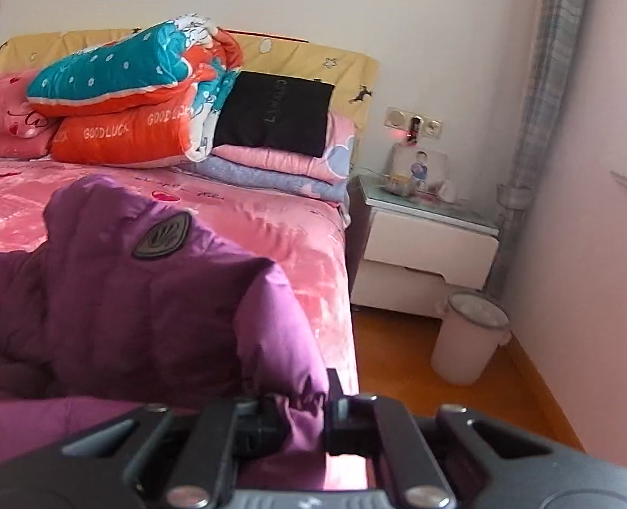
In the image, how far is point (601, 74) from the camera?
1.027 meters

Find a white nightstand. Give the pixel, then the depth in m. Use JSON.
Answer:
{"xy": [426, 251], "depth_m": 1.352}

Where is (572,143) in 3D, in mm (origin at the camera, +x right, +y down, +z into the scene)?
(933, -420, 1204)

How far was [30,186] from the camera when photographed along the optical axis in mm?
904

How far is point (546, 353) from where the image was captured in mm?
1207

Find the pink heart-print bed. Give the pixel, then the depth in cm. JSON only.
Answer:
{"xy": [257, 229], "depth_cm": 91.3}

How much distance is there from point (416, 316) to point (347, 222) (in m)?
0.553

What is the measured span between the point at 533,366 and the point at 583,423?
1.129 feet

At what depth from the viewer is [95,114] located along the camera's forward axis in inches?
42.44

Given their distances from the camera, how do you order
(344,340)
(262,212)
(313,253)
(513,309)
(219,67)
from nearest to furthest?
(344,340) < (313,253) < (262,212) < (219,67) < (513,309)

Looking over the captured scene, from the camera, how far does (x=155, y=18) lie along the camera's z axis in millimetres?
1429

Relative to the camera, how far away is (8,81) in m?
1.106

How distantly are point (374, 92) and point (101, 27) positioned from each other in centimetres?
125.1

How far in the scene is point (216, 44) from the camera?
1.208 metres

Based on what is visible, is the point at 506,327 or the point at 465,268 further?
the point at 465,268

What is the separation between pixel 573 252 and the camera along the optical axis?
115.2cm

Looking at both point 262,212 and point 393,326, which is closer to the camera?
point 262,212

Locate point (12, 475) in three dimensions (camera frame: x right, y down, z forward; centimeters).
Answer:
(-5.8, 4.0, 5.2)

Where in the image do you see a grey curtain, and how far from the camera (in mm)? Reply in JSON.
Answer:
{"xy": [545, 82], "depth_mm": 1222}

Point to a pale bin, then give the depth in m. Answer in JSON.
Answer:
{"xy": [469, 338], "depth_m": 1.161}

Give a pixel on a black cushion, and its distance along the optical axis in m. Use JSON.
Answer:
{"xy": [276, 112], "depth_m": 1.215}

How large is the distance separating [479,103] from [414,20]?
44.3 cm
